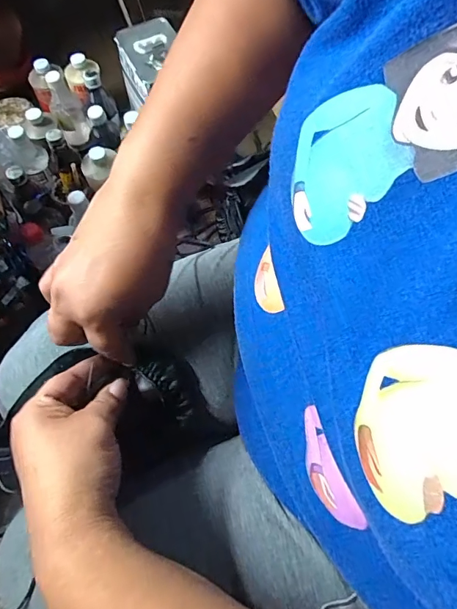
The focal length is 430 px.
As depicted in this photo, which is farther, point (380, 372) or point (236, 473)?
point (236, 473)

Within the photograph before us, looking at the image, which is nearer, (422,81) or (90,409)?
(422,81)

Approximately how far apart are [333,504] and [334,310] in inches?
3.75

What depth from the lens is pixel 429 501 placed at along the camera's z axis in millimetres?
130

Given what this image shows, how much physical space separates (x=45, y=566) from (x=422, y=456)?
0.18m

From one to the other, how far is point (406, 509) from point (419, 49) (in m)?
0.14

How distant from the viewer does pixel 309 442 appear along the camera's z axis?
20.8 centimetres

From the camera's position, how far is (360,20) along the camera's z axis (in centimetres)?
16.1

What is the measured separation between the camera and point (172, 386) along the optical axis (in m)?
0.33

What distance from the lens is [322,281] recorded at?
0.564 feet

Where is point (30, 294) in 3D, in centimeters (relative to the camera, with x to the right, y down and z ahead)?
(-36.2, -1.8, 75.8)

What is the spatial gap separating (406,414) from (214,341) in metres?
0.22

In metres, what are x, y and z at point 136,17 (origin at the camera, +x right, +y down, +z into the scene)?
(-0.250, -0.772, 1.098)

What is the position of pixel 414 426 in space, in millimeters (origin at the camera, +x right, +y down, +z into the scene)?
(56, 37, 135)

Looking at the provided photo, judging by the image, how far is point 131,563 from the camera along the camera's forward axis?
8.21 inches

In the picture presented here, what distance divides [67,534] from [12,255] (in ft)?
2.15

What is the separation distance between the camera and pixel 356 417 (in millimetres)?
156

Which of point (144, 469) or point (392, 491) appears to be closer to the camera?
point (392, 491)

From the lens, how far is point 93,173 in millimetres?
771

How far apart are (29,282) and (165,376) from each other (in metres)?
0.54

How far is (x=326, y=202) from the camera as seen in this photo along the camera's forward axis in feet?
0.54

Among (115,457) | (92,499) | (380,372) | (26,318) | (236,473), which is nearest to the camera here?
(380,372)

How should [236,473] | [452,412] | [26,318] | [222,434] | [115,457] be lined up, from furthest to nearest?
[26,318] > [222,434] > [236,473] > [115,457] > [452,412]
